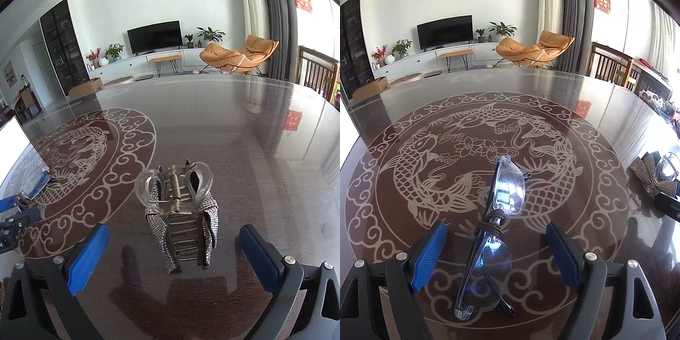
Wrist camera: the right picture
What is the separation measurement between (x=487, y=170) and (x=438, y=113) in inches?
5.67

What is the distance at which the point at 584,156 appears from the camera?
0.602 ft

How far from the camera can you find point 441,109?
236 mm

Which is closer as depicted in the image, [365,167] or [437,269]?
[437,269]

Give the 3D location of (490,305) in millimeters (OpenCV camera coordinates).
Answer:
(-11, 90, 80)

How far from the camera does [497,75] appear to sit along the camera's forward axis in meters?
0.364

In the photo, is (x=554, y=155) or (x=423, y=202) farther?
(x=554, y=155)

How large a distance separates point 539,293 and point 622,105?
0.471 metres

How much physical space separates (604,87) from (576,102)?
27.8 cm

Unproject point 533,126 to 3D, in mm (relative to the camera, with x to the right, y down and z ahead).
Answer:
(32, -60, 214)

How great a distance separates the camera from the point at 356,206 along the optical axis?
4.43 inches

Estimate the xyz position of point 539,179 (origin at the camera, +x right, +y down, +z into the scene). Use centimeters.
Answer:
(2.9, 0.9, 15.5)

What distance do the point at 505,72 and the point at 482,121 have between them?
271 millimetres

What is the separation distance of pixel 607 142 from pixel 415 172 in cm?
25.8

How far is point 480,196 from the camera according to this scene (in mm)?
137

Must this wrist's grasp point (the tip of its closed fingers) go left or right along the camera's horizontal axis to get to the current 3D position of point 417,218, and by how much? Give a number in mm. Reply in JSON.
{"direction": "left", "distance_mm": 66}

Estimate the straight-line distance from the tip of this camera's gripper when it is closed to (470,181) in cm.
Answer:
4.5

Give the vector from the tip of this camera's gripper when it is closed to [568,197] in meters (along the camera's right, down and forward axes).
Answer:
(0.068, -0.018, 0.016)

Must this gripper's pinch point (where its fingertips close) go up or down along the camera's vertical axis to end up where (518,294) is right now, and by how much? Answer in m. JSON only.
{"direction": "down", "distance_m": 0.042}

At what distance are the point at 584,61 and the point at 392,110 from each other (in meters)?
2.593

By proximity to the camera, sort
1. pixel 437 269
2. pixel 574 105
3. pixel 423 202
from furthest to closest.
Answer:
1. pixel 574 105
2. pixel 423 202
3. pixel 437 269

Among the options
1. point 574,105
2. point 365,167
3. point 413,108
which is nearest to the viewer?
point 365,167

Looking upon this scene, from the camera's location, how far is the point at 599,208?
13.7 cm

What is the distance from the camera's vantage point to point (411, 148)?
17.2 centimetres

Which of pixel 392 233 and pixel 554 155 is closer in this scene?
pixel 392 233

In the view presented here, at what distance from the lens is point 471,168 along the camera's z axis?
6.18 inches

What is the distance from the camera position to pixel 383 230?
104mm
